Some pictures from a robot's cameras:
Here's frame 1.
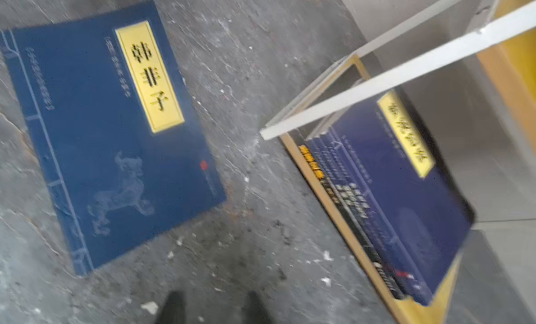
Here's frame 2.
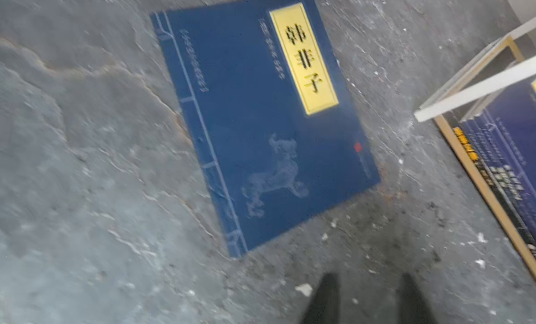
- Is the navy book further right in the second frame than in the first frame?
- Yes
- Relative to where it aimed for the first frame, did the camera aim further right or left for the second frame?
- Left
